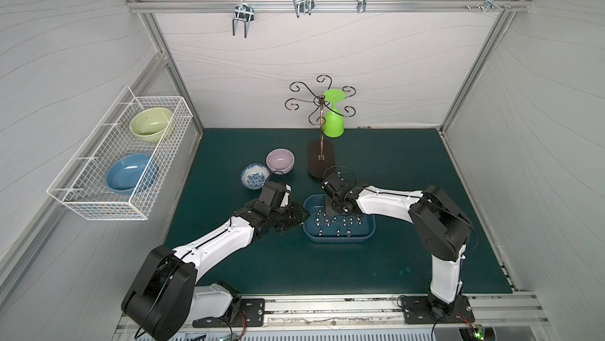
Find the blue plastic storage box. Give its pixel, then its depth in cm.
(320, 225), 91.2 cm
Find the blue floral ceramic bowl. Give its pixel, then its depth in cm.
(255, 175), 105.3 cm
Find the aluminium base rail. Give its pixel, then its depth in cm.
(466, 312), 75.1 cm
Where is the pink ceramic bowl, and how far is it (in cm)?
(279, 161), 107.0 cm
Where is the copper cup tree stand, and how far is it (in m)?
(322, 152), 1.078 m
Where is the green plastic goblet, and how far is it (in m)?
(333, 121), 0.947 m
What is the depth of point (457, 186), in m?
1.05
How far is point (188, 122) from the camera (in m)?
0.80
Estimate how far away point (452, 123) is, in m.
1.22
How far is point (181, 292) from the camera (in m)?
0.41
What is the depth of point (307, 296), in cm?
78.6
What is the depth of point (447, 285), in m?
0.60
